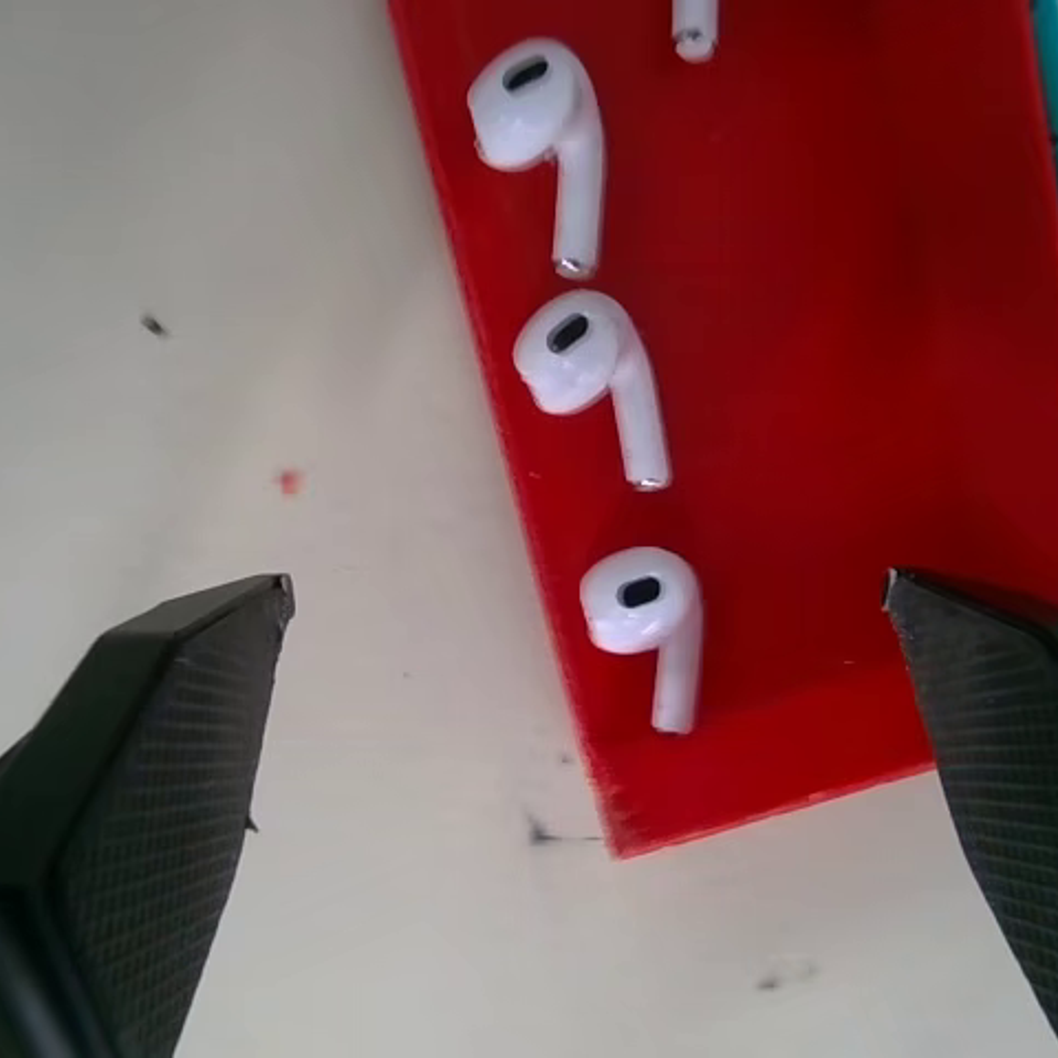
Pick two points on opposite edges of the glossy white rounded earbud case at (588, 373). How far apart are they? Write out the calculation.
Physical size ≈ 3.2 cm
Endpoints: (552, 300), (646, 490)
Apparent size = √((646 − 552)² + (490 − 300)²) = 212 px
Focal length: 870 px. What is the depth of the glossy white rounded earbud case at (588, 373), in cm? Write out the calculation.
Distance from the camera = focal length × physical size ÷ apparent size = 870 × 3.2 ÷ 212 = 13.1 cm
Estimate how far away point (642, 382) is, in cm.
12.8
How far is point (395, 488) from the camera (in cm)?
14.4
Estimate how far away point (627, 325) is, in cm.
12.7
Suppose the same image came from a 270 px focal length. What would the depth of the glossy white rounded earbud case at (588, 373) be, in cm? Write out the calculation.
Distance from the camera = focal length × physical size ÷ apparent size = 270 × 3.2 ÷ 212 = 4.1 cm
